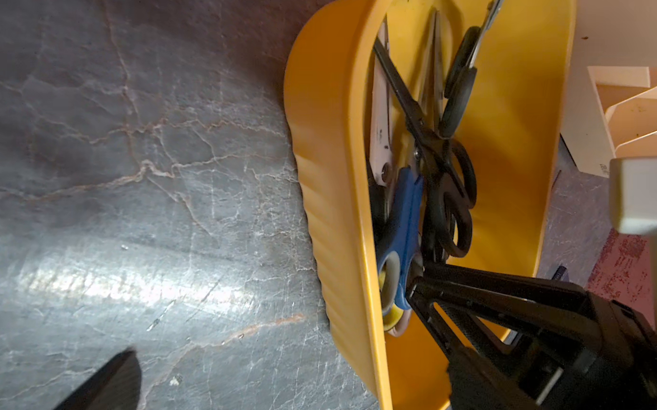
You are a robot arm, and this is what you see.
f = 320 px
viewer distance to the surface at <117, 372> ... 8 cm
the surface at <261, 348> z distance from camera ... 20 cm
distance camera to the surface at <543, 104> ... 21 cm
